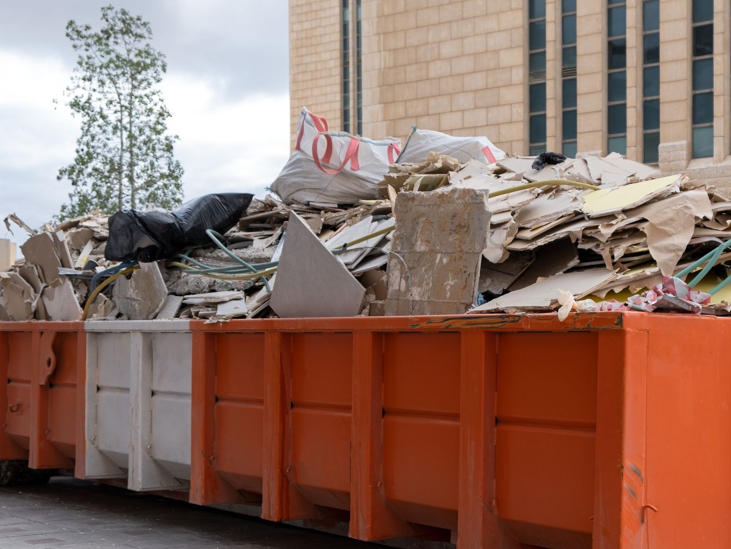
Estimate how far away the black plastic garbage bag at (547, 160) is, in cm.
740.2
